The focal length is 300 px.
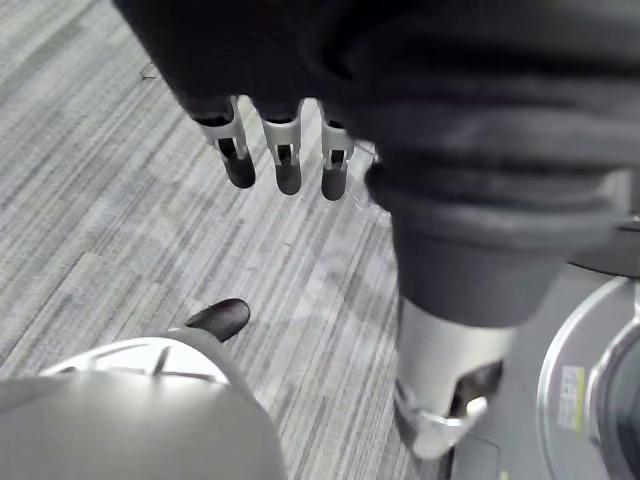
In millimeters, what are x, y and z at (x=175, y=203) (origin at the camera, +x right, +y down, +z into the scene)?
(-295, -90, 589)

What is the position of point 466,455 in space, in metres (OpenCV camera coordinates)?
(0.262, 0.387, 0.574)

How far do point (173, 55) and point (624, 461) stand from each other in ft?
1.93

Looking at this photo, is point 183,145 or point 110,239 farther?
point 183,145

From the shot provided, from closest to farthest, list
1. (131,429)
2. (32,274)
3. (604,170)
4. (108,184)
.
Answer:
(604,170) → (131,429) → (32,274) → (108,184)

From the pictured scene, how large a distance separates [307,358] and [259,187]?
367 millimetres

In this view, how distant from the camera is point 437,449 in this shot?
4.24 inches

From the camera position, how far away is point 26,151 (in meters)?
0.53

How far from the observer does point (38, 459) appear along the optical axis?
4.38 inches

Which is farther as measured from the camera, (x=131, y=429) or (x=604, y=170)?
(x=131, y=429)

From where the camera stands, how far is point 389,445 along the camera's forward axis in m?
0.59

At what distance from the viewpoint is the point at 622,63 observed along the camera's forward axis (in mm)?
42

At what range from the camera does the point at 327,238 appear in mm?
671

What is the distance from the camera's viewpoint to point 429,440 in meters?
0.10

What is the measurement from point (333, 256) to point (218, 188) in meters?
0.28

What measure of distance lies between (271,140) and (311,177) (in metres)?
0.58

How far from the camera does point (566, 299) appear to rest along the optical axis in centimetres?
52.7

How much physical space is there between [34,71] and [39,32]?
0.10 metres

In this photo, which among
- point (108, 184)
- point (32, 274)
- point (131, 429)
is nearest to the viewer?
point (131, 429)

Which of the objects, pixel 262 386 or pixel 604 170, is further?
pixel 262 386

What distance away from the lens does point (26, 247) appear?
1.620ft

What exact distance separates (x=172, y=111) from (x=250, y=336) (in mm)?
493

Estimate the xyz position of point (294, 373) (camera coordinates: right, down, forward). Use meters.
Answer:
(-0.062, 0.231, 0.570)
